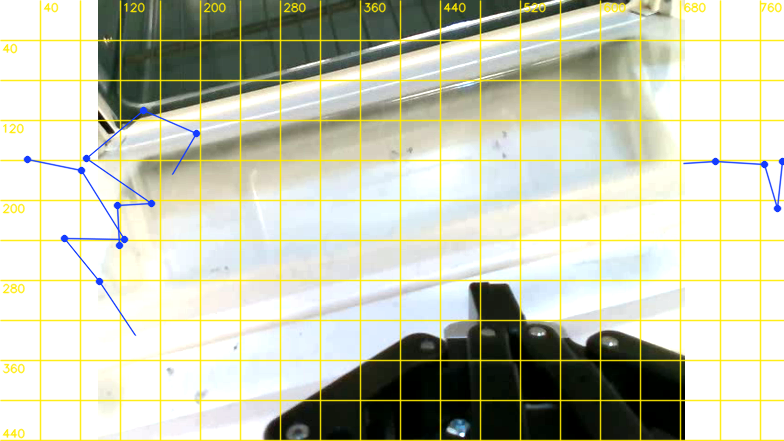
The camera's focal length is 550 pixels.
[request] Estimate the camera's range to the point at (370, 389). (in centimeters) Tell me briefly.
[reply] Maybe 11.5 cm.
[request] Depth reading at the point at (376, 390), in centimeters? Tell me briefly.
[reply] Approximately 11.4 cm.
